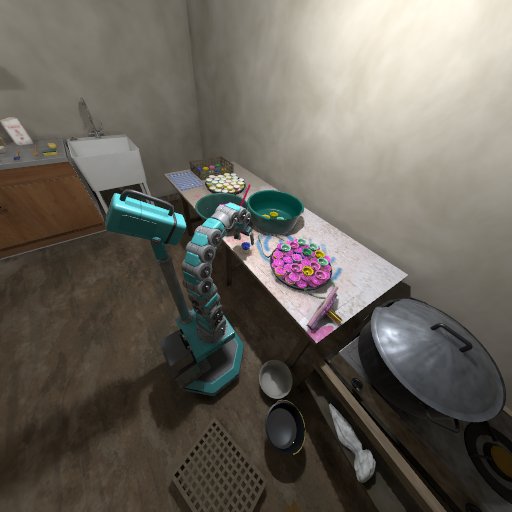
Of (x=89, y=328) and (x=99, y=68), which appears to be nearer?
(x=89, y=328)

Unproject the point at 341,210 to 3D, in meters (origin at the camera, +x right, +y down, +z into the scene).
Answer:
(0.645, -0.343, 1.463)

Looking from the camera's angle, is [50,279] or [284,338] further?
[50,279]

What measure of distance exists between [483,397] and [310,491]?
1.031m

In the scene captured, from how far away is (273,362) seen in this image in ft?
4.595

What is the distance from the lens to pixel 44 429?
113.1cm

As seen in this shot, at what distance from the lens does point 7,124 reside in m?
1.680

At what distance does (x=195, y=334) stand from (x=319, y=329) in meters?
0.694

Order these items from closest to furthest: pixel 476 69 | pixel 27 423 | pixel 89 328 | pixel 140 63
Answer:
pixel 476 69 < pixel 27 423 < pixel 89 328 < pixel 140 63

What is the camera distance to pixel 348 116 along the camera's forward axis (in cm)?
118.4

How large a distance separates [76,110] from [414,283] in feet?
11.008

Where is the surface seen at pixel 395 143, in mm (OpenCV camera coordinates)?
(757, -610, 1052)

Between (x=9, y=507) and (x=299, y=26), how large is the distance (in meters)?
3.036

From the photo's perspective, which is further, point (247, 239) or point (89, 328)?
point (89, 328)

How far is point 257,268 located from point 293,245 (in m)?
0.262

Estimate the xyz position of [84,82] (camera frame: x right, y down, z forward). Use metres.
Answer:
(-1.666, -1.685, 1.884)

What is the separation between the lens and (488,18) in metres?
0.702

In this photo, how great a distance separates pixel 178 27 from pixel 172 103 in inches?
26.13

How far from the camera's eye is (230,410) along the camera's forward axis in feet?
4.134

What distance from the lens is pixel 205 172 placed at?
1832 mm

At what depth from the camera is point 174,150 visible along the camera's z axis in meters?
2.717

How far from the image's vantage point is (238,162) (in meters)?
2.298

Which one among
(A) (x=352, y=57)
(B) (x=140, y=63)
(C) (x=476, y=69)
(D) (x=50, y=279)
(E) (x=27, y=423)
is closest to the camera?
(C) (x=476, y=69)
